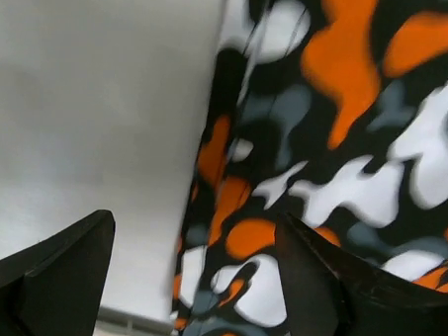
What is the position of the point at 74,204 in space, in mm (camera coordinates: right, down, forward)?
(-67, 16, 171)

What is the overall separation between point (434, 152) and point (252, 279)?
0.358 feet

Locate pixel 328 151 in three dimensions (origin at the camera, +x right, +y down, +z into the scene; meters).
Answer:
(0.042, -0.006, 0.157)

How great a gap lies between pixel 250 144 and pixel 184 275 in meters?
0.091

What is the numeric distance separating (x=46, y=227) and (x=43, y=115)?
6.8 centimetres

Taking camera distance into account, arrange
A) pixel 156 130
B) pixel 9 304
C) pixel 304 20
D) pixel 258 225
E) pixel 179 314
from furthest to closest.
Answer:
pixel 179 314 > pixel 258 225 > pixel 156 130 > pixel 304 20 > pixel 9 304

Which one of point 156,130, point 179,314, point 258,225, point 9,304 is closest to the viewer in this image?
point 9,304

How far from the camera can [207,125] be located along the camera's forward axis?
0.144 metres

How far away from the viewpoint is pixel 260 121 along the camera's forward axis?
14.3 cm

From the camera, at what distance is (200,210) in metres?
0.177

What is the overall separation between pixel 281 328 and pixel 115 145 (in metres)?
0.167

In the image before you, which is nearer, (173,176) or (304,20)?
(304,20)

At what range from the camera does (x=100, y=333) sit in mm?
261

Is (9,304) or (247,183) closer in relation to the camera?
(9,304)

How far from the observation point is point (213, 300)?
21.7 cm

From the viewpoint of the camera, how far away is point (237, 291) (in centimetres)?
21.5

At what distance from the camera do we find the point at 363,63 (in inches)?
5.17

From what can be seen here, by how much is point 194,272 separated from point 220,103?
0.338 feet

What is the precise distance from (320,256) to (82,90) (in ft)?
0.306

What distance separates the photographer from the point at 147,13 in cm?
11.5

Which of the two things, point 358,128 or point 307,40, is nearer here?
point 307,40

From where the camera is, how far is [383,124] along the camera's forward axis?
15.0cm

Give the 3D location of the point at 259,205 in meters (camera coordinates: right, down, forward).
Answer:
(0.016, 0.017, 0.178)
